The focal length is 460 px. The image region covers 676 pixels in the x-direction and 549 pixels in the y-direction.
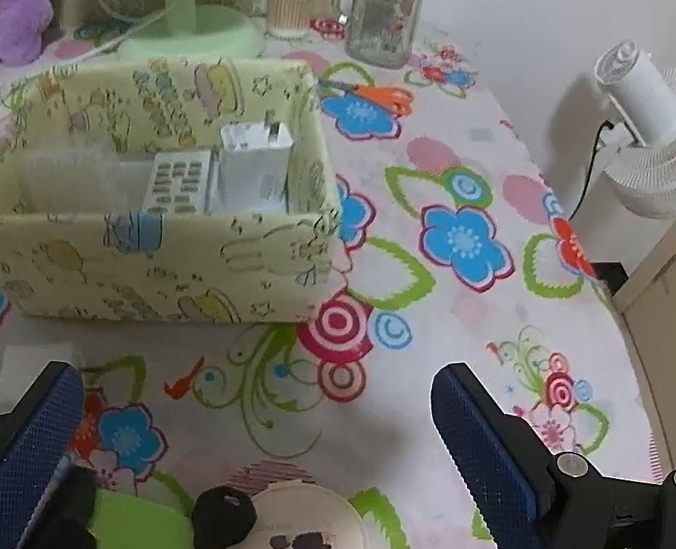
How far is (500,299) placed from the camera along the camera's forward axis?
1.066 feet

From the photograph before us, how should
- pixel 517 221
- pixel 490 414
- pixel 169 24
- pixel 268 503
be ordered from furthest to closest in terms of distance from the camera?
pixel 169 24 > pixel 517 221 > pixel 268 503 > pixel 490 414

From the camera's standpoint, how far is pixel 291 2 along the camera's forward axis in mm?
473

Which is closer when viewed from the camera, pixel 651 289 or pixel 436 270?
pixel 436 270

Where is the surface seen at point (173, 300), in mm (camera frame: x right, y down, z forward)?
(-91, 16, 244)

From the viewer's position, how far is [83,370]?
0.792ft

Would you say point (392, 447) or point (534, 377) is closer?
point (392, 447)

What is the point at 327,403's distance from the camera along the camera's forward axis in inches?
10.26

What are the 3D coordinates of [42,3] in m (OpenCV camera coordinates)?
(-0.341, -0.326, 0.394)

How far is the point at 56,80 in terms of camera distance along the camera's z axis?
260 millimetres

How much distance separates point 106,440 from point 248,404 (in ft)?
0.28

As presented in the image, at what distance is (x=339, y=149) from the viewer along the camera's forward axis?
39.4cm

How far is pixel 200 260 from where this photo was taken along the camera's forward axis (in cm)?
21.6

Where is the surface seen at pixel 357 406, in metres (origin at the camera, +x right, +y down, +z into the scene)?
(0.013, 0.077, 0.262)

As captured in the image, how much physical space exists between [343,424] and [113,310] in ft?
0.49

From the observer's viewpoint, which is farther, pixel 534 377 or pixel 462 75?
pixel 462 75

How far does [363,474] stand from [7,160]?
0.902 ft

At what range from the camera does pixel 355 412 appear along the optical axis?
26.0cm

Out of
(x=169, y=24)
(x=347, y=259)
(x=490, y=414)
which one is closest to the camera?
(x=490, y=414)

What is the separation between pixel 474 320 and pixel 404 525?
0.479 feet

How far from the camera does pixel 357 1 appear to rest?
1.461 ft

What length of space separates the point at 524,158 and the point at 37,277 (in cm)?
43.9

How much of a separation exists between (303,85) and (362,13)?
0.774 ft
